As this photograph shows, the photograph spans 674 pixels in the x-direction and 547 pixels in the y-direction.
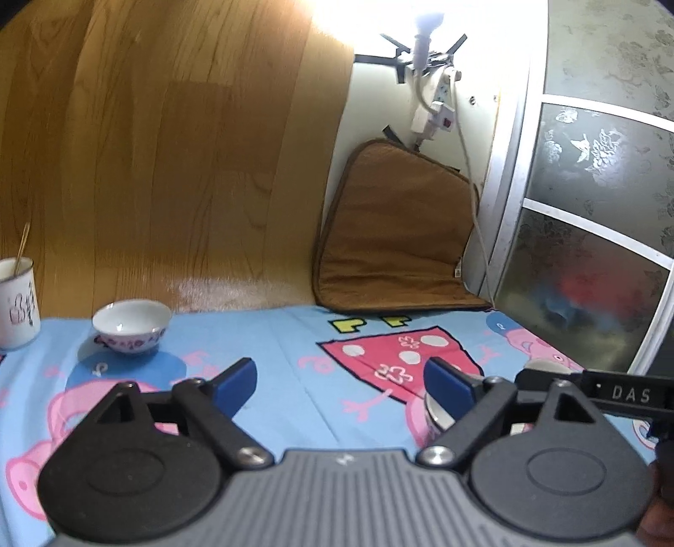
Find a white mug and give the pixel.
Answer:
(17, 303)

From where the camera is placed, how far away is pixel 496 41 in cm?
52.3

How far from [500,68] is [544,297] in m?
0.572

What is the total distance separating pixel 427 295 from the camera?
1.912 feet

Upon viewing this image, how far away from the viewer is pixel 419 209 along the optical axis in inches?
22.28

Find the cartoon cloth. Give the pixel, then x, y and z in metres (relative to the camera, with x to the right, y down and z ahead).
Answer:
(274,370), at (-0.072, 0.084, 0.308)

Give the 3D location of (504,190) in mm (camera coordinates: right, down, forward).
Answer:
(379, -233, 654)

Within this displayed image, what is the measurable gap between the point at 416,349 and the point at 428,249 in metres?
0.289

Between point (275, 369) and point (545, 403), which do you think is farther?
point (275, 369)

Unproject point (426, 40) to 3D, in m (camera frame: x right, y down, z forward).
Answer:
(0.122, -0.373, 0.350)

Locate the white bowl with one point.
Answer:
(437, 415)

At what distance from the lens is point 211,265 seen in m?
0.437

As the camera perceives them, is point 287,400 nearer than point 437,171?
Yes

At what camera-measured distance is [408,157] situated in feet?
1.670

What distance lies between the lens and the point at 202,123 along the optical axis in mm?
345

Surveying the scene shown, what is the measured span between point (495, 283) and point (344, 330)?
0.478 meters

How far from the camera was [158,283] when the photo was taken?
388 mm

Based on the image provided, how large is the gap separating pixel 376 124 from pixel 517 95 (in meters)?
0.415

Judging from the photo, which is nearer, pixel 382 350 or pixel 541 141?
pixel 382 350

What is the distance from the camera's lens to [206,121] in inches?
13.61
